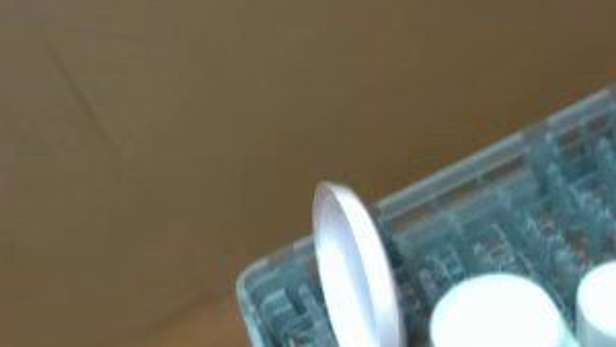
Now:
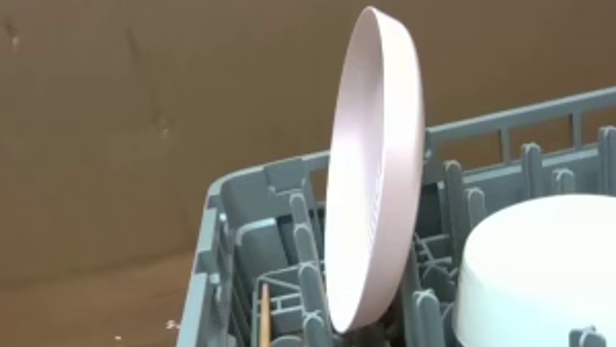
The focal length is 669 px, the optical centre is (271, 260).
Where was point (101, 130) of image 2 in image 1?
[126, 240]
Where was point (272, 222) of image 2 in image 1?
[282, 292]
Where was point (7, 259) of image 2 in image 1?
[73, 343]
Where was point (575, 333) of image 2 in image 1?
out of view
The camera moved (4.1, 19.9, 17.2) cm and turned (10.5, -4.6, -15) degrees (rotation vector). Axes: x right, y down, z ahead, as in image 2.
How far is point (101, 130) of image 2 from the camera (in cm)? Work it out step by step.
In image 1: (126, 240)
Lens distortion: small
With the camera's turn undone = (126, 240) rotated by (-10.5, 4.6, 15) degrees = (174, 332)
Parallax in y = 332 - 130 = 202 px
Pixels from centre = 332 - 260 = 72 px
Depth = (focal length * move down - pixels from centre * move ahead) / parallax = (669 * 19.9 - 72 * 17.2) / 202 = (13313.1 - 1238.4) / 202 = 12074.7 / 202 = 59.8 cm
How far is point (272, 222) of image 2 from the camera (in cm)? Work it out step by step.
In image 1: (282, 292)
Lens distortion: small
With the camera's turn undone = (282, 292) rotated by (-10.5, 4.6, 15) degrees = (311, 425)
Parallax in y = 425 - 222 = 203 px
Pixels from centre = 425 - 260 = 165 px
Depth = (focal length * move down - pixels from centre * move ahead) / parallax = (669 * 19.9 - 165 * 17.2) / 203 = (13313.1 - 2838) / 203 = 10475.1 / 203 = 51.6 cm
